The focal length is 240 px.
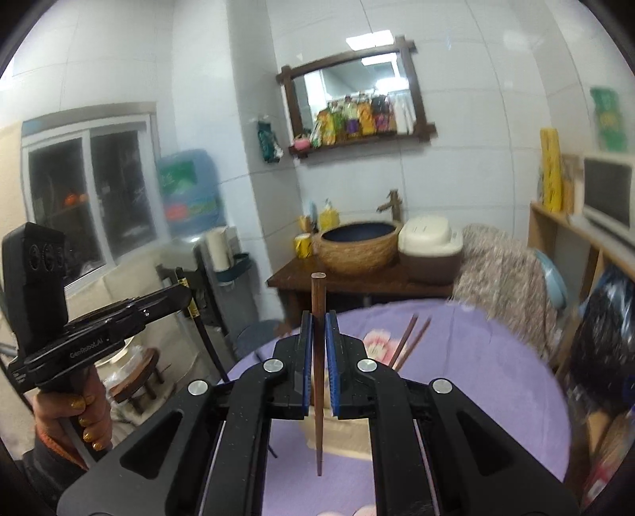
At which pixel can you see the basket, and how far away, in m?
(337, 437), 0.302 m

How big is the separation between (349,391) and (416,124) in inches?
47.16

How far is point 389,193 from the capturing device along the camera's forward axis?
1.100m

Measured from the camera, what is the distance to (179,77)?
938 mm

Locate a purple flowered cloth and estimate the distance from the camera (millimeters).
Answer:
(476, 377), 380 millimeters

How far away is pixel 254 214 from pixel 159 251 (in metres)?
0.535

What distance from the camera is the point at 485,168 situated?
92.5 cm

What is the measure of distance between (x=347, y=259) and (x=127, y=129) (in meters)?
1.289

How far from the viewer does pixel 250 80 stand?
3.091 feet

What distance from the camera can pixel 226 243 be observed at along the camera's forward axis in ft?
3.186

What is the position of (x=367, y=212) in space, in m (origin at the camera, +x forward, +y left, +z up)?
(1.265, -0.262, 0.234)

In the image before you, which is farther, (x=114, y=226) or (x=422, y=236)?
(x=114, y=226)

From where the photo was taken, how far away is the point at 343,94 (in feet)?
3.513

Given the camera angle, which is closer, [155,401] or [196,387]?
[196,387]

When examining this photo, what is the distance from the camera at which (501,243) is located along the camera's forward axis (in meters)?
0.712

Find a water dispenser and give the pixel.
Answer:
(190, 199)

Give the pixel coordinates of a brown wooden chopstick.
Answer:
[319,377]

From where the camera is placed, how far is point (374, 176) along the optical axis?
1.178m

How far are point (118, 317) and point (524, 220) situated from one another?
1.443 metres

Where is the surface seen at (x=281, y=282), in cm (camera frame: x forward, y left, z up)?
(106.7, 16.2, -11.5)

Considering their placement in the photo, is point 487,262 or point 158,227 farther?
point 158,227
